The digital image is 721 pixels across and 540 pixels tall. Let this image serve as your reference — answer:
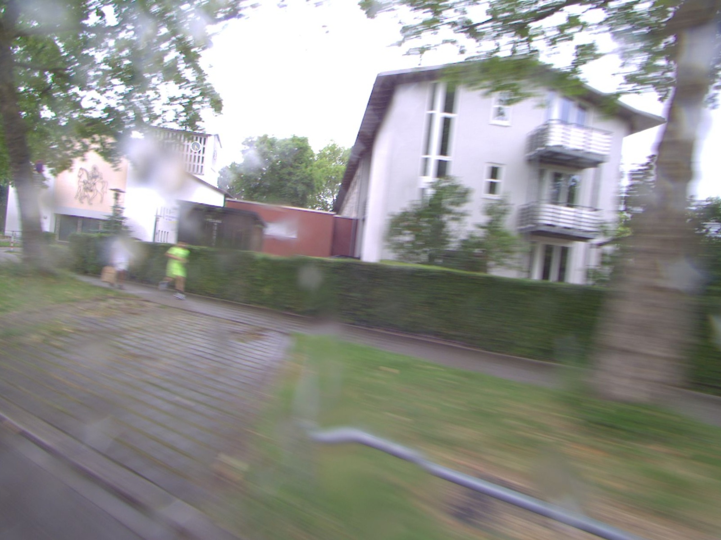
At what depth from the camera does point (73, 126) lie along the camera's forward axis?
14.8 meters

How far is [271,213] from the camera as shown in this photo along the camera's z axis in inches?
1037

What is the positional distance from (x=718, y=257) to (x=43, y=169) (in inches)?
660

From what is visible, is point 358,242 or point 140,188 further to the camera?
point 140,188

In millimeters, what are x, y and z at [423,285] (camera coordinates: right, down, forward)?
(1371, 316, 9624)

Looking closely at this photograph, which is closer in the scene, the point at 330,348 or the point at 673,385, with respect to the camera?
the point at 673,385

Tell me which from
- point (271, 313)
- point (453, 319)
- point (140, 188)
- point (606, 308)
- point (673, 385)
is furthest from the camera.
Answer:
point (140, 188)

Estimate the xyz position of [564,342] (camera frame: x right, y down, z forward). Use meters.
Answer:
(3.74, 1.29, 8.10)

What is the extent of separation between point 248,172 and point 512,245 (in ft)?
128

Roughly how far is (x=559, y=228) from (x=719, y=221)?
1018 cm

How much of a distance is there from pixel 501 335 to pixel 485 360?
3.33ft

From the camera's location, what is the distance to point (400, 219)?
47.7 ft

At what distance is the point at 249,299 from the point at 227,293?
0.89 meters

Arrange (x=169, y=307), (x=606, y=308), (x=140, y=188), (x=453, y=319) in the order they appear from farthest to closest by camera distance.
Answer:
(x=140, y=188) → (x=169, y=307) → (x=453, y=319) → (x=606, y=308)

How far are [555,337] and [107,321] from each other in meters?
8.20

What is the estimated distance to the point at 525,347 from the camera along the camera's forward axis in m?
8.60

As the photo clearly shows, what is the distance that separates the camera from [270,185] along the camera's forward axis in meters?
49.4

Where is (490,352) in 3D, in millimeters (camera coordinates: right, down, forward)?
(2608, 1587, 8846)

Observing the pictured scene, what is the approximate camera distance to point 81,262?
1731 cm

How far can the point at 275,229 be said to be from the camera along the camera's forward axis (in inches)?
1040

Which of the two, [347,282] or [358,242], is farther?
[358,242]

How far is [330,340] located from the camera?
7.98 m

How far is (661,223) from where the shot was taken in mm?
4309
